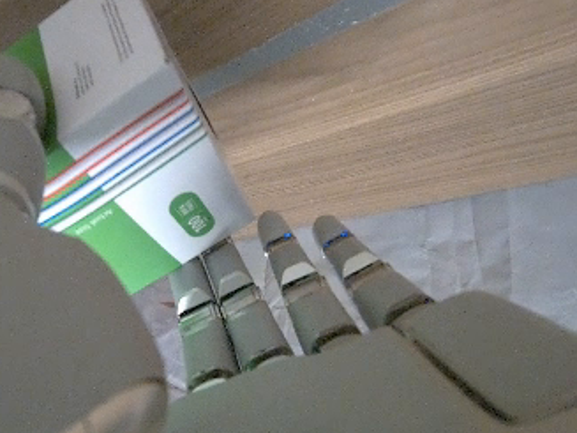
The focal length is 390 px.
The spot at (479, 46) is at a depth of 26.8cm.
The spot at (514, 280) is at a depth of 39.6cm.
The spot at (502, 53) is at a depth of 27.4cm.
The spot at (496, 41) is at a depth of 26.5cm.
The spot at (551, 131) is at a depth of 34.7cm.
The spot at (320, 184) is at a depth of 41.2cm.
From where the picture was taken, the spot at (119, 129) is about 10.4cm away.
